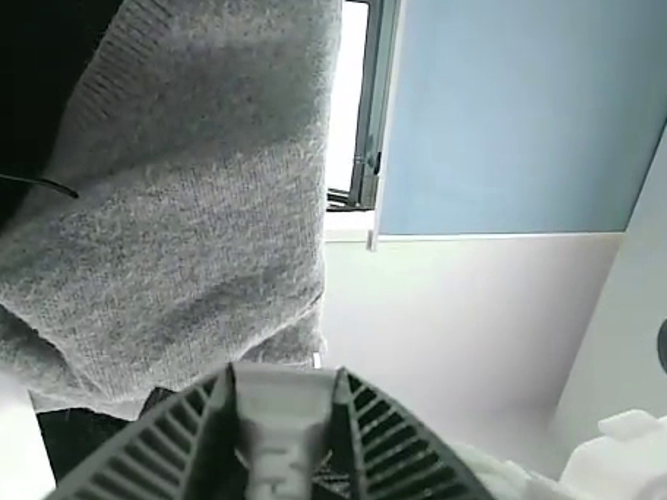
Measured from the camera, the grey sleeve at (195, 155) is 35.2 cm away.
The depth of pixel (224, 67) is 35.0 cm.
The distance from the grey sleeve at (195, 155) to pixel (170, 309) is 9.5 cm.
The offset in depth of pixel (202, 269) relative to pixel (401, 455) is 28.5 cm.
